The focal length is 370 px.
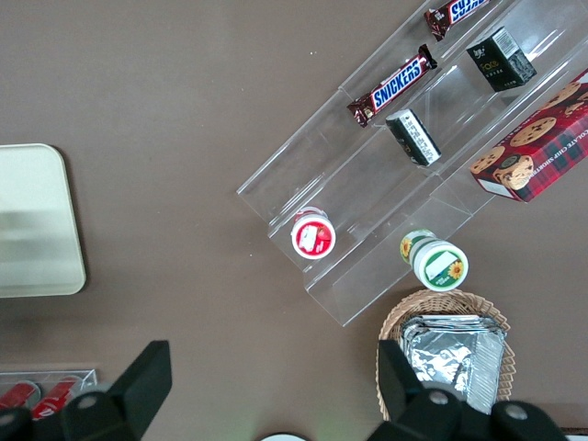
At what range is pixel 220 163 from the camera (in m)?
0.590

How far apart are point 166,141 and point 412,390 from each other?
560 mm

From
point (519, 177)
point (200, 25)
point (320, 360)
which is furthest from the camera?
point (320, 360)

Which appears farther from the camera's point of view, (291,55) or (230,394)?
(230,394)

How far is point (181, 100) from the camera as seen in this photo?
1.859 feet

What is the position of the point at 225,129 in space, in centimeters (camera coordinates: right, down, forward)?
(-11.7, -14.1, 57.7)

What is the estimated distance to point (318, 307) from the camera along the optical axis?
0.647 metres

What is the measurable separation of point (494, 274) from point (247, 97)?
0.512 meters

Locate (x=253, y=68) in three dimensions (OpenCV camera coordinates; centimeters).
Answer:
(-7.1, -22.8, 55.7)

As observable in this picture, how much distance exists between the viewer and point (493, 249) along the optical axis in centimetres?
62.7

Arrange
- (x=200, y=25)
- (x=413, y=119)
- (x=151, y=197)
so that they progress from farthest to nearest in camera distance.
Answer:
1. (x=151, y=197)
2. (x=200, y=25)
3. (x=413, y=119)

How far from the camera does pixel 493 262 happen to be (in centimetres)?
63.1

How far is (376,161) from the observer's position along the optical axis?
0.592m

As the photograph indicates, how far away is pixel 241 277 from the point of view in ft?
2.081

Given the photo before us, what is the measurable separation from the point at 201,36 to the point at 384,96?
288 mm

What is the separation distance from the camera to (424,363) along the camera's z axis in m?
0.600

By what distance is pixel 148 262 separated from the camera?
2.063ft

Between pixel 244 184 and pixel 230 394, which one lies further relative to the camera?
pixel 230 394

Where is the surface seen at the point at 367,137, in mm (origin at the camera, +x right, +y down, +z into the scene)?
(108, -129, 582)

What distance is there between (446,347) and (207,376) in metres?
0.426

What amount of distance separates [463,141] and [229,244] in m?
0.412

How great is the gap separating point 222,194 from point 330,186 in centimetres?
17.7

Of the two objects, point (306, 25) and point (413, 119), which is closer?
point (413, 119)
